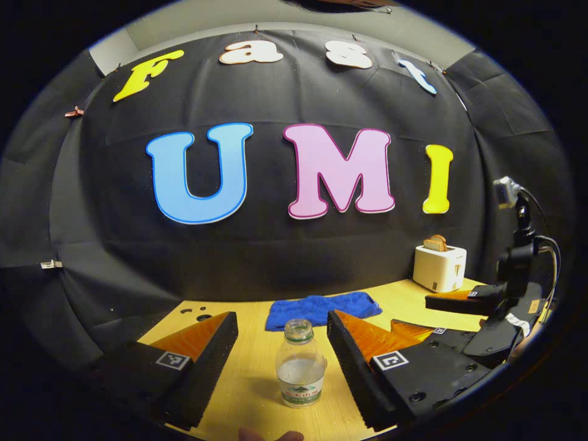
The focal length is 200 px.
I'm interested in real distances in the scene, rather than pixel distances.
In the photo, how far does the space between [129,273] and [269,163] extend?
0.648 meters

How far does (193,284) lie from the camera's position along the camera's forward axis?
55.9cm

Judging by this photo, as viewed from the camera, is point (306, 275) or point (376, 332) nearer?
point (376, 332)

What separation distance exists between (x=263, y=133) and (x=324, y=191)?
25.7 centimetres

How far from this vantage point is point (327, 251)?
588 mm

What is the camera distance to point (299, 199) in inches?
20.91

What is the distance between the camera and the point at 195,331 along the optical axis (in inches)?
3.85

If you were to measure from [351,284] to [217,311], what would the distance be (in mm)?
472

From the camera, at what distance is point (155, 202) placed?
0.478 meters

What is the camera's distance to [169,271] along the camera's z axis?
52.9 centimetres

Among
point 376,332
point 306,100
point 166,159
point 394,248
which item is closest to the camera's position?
point 376,332

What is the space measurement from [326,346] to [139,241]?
2.134 feet

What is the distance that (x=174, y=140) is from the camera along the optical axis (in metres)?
0.460

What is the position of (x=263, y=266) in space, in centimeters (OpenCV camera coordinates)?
(-9.0, 15.6, 57.1)

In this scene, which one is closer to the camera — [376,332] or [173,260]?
[376,332]

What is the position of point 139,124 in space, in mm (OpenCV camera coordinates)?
(-512, -383, 433)

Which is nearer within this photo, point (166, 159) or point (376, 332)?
point (376, 332)

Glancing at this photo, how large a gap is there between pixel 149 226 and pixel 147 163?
0.224m

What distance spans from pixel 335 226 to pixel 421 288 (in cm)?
44.7

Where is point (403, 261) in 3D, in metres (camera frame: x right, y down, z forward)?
(0.425, 0.175, 0.653)

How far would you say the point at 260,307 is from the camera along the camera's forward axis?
0.592m

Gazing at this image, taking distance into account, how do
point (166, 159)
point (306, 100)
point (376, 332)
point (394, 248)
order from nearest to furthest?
point (376, 332)
point (166, 159)
point (306, 100)
point (394, 248)

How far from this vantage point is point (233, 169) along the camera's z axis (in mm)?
494
